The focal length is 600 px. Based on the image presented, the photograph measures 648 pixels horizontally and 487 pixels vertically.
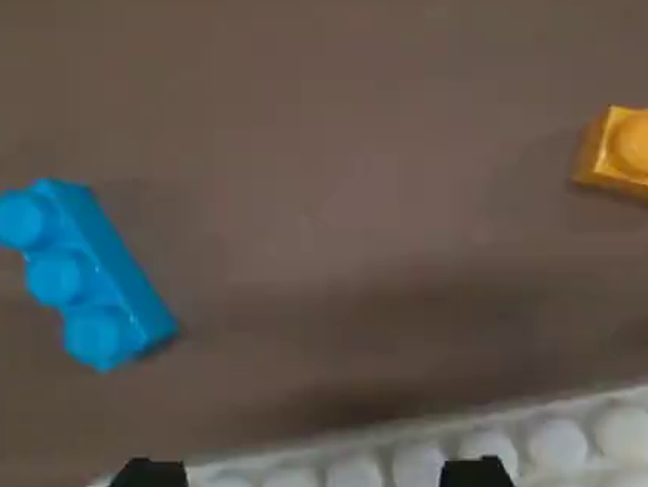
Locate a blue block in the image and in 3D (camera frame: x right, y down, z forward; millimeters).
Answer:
(82, 274), at (-111, 14, 277)

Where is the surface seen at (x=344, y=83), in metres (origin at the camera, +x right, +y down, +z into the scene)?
(0.011, -0.082, 0.313)

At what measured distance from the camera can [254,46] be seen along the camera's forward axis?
32.0 cm

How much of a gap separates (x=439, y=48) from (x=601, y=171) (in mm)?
104

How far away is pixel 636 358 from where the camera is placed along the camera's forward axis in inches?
11.39

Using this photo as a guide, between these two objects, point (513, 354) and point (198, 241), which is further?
point (198, 241)

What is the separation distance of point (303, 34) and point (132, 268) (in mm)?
152

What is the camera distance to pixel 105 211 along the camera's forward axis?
0.330 metres

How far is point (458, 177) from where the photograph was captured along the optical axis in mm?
304

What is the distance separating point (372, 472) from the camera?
271mm

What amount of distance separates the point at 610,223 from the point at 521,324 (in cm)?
6.8

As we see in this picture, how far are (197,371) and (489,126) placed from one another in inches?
7.88

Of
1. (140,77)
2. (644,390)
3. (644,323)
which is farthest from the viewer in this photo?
(140,77)

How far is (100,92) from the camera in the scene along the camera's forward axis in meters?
0.332

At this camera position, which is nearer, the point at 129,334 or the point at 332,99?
the point at 129,334

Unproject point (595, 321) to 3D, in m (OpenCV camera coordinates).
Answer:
(0.138, 0.040, 0.293)

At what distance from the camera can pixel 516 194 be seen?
0.984 feet

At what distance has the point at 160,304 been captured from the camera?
322 millimetres
